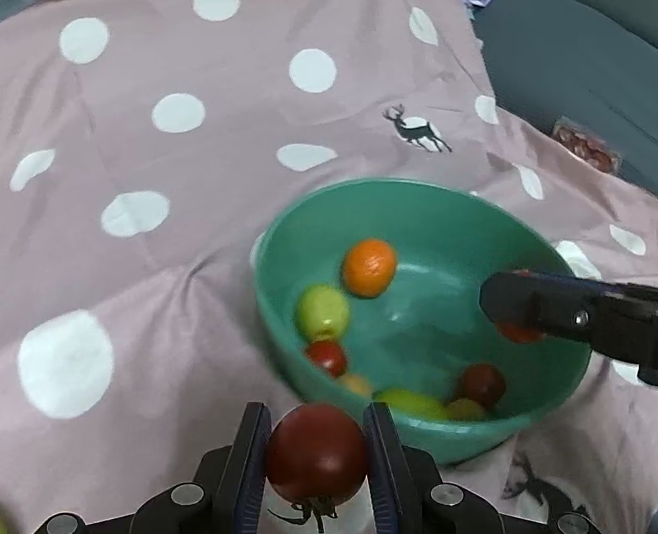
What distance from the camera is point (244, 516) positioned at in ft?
0.240

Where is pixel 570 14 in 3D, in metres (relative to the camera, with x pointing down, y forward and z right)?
(-0.528, 0.649, 0.489)

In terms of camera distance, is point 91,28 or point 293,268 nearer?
point 293,268

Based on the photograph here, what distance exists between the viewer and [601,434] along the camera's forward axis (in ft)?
0.808

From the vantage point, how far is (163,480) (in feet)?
0.651

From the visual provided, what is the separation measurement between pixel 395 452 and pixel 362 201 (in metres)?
0.240

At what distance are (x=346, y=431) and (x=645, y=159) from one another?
729 millimetres

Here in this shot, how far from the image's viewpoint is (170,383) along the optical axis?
0.241m

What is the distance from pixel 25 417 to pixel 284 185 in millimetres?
318

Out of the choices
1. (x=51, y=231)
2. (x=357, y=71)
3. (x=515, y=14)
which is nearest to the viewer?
(x=51, y=231)

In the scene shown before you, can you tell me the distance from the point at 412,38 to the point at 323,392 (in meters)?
0.581

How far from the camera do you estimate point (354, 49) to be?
0.575 m

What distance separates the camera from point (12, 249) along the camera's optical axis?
0.315m

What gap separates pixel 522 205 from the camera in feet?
1.657

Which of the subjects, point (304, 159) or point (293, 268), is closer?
point (293, 268)

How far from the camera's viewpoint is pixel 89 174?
0.405 m

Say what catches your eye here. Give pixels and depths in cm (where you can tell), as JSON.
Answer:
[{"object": "grey sofa", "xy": [631, 7]}, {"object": "pink cloth", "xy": [115, 145], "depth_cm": 44.5}, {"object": "dark red tomato", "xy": [316, 464], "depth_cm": 9.6}, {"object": "green bowl", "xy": [390, 187], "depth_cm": 31.5}]

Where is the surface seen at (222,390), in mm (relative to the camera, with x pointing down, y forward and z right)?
(71, 231, -61)
